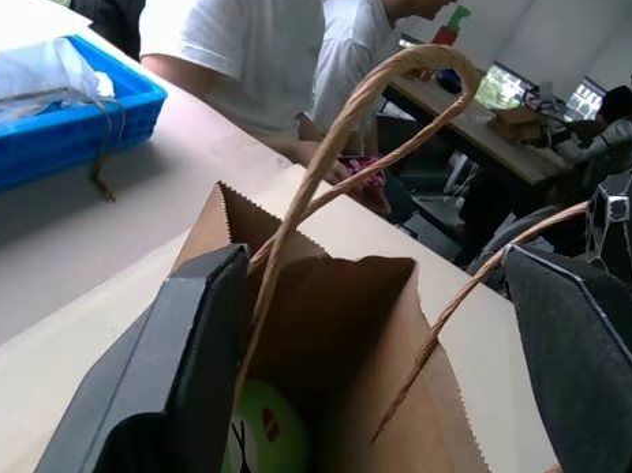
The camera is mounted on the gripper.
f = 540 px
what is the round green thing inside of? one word Bag
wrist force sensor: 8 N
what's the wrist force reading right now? The wrist force sensor reads 8 N.
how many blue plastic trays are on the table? There is one blue plastic tray on the table.
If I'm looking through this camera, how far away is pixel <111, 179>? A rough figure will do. 47 centimeters
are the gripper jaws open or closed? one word Open
